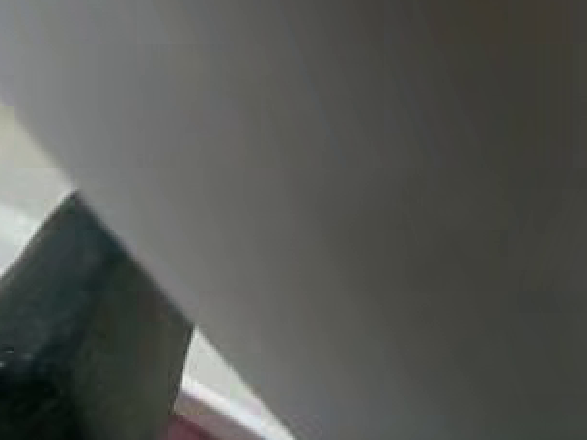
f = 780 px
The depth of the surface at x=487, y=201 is 58 millimeters.
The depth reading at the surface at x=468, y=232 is 60 millimeters.
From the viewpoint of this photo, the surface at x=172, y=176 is 68 millimeters away.
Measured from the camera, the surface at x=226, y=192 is 66 millimeters away.
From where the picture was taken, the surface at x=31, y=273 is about 74 millimeters away.
